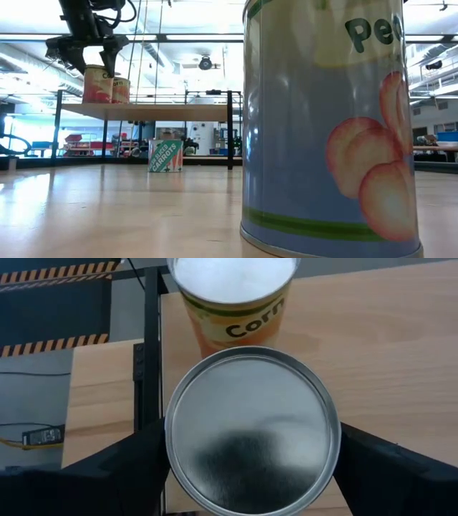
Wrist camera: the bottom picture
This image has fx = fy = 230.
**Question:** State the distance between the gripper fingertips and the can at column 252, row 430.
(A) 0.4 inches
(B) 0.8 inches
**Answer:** (B)

